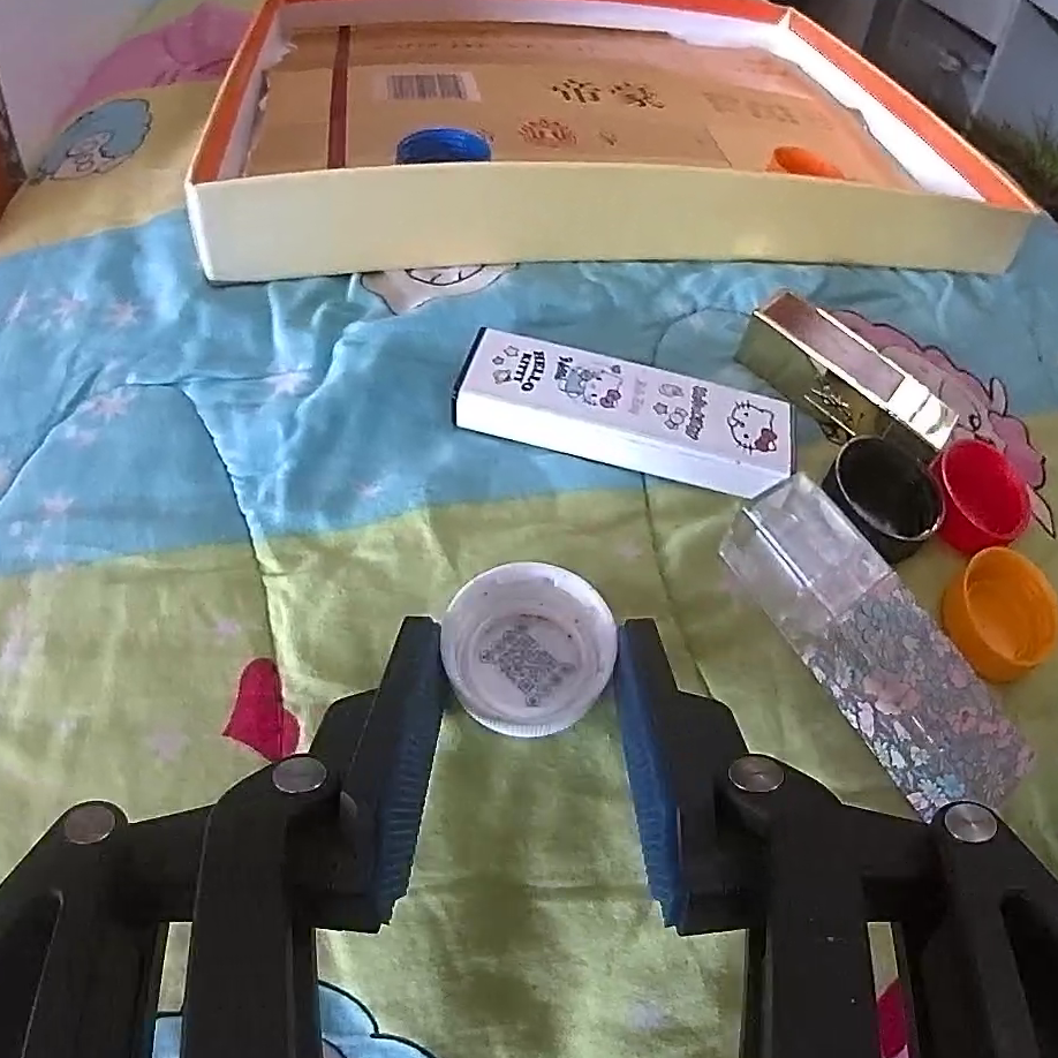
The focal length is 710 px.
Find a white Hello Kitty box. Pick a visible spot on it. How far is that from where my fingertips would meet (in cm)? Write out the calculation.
Where the fingertips would meet: at (533, 640), depth ≈ 13.1 cm
White Hello Kitty box: at (626, 409), depth ≈ 15.6 cm
Ahead = object depth - fingertip depth = 15.6 - 13.1 = 2.5 cm
Right of the fingertips ≈ 2.0 cm
Down from the fingertips ≈ -4.5 cm
Distance = √(ahead² + right² + down²) = √(2.5² + 2.0² + (-4.5)²) = 5.5 cm
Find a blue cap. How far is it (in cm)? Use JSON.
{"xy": [441, 144], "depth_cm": 21.7}
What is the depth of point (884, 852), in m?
0.067
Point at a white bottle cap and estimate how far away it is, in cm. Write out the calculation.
Pixel: (528, 648)
Opposite edges: (526, 563), (532, 738)
Apparent size = √((532 - 526)² + (738 - 563)²) = 175 px
Physical size ≈ 3.1 cm
Depth = focal length × physical size / apparent size = 710 × 3.1 / 175 = 12.6 cm
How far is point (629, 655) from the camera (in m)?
0.110
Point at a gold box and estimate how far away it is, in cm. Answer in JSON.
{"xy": [848, 380], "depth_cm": 16.3}
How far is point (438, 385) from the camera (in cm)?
16.6
